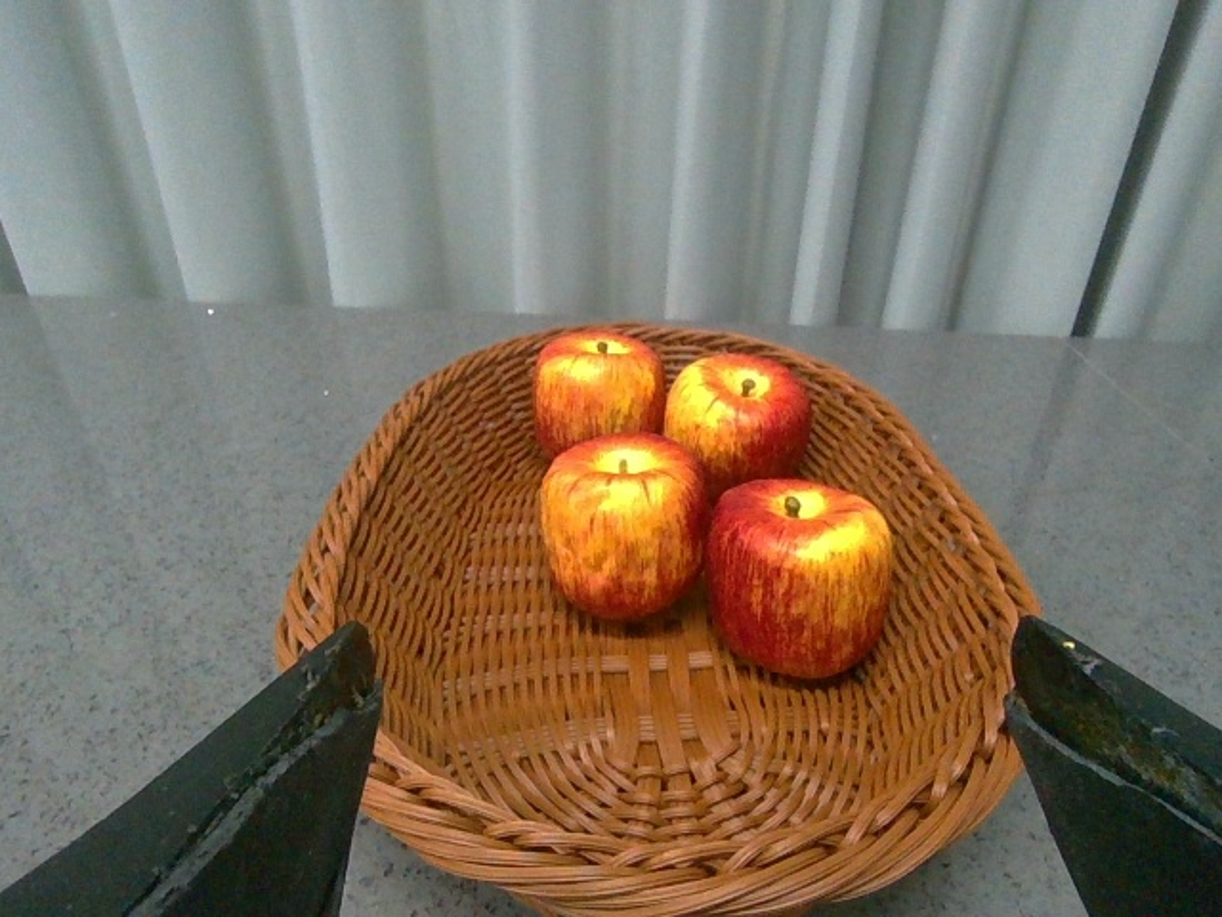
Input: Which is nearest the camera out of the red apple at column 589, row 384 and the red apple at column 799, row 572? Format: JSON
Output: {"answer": "red apple at column 799, row 572"}
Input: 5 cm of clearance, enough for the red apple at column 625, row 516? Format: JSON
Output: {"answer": false}
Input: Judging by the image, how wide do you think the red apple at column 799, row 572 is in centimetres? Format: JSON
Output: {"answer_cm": 6.4}
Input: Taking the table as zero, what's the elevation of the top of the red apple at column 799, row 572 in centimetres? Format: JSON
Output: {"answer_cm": 7.2}
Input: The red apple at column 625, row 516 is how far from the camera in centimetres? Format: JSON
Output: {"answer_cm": 27.3}
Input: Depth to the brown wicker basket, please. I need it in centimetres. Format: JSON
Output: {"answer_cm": 24.7}
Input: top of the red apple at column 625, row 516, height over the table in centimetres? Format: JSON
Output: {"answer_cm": 7.4}
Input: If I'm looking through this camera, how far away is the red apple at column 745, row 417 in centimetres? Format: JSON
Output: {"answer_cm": 33.9}
